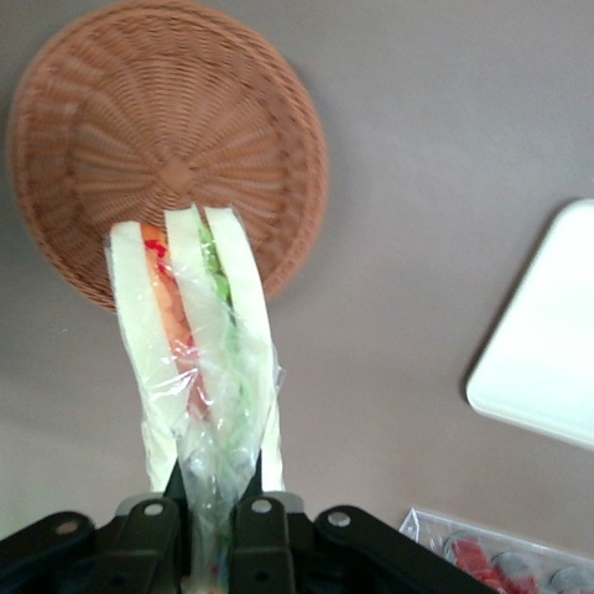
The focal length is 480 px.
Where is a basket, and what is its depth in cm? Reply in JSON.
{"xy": [154, 108], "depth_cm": 45.5}
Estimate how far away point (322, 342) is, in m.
0.56
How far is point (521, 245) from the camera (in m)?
0.51
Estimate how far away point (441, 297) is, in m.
0.54
